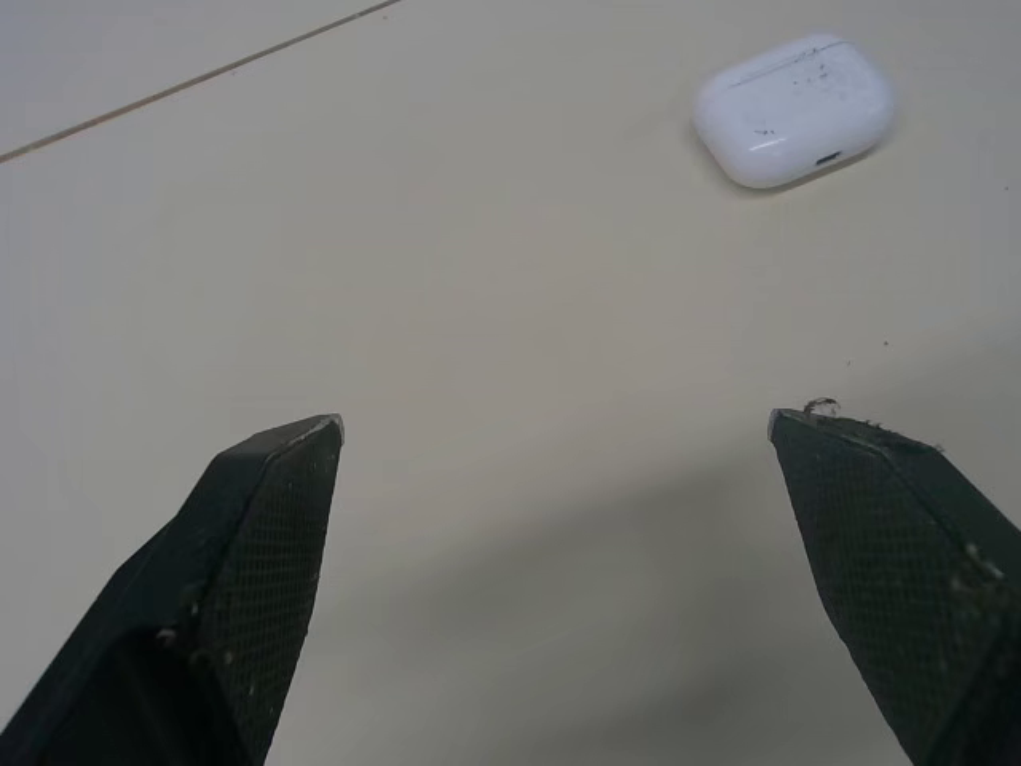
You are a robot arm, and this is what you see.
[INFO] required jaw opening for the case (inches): 2
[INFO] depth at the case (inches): 7
